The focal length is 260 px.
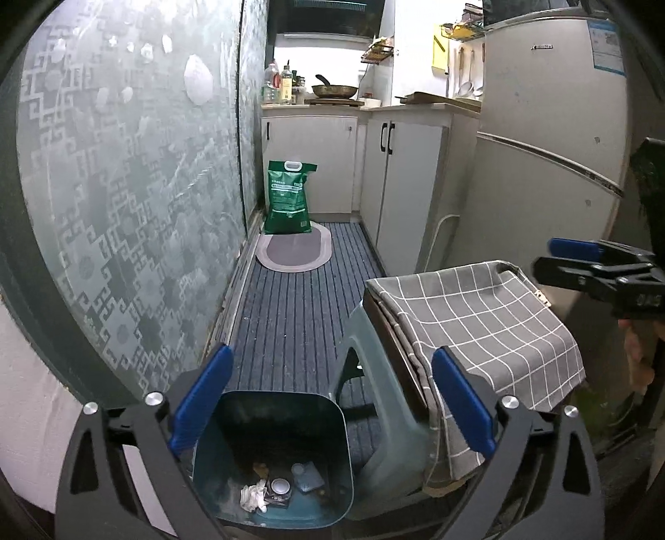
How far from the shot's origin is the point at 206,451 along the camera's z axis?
0.966 feet

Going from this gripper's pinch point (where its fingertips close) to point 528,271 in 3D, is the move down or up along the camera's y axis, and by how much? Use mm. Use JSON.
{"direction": "up", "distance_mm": 42}

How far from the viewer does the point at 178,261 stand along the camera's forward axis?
476mm

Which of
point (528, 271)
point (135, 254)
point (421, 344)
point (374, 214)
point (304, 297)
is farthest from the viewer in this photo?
point (374, 214)

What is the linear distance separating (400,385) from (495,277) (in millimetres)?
245

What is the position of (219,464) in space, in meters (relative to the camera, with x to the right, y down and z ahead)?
(-0.193, 0.330, 0.322)

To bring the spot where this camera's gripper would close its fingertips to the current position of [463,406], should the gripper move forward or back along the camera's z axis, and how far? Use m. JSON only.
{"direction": "back", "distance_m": 0.055}

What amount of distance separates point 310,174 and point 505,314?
1.330m

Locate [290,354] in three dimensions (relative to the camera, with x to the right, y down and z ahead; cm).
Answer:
(-12.5, 25.0, 77.3)

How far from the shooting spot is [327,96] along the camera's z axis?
1.348 meters

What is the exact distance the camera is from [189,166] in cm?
49.2

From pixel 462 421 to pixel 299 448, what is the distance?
56.1cm

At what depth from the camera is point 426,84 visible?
109.3cm

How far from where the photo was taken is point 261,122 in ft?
4.054

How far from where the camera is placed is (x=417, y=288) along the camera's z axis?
32.6 cm

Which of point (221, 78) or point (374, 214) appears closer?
point (221, 78)

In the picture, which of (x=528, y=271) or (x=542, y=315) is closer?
(x=542, y=315)

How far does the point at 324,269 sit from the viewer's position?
3.849ft

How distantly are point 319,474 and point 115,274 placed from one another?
56.6 centimetres

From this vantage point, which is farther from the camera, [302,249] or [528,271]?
[302,249]

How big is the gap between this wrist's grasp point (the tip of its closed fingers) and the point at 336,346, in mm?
707

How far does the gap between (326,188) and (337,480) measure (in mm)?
1422

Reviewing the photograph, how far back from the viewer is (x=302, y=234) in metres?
1.454

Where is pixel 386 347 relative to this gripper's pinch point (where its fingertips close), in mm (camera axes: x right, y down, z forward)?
(64, 45, 141)

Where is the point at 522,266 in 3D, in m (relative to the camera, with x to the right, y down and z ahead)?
(0.363, -0.016, 0.381)

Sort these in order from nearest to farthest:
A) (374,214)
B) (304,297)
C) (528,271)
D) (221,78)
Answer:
(528,271), (221,78), (304,297), (374,214)

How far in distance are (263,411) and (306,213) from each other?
119.2 cm
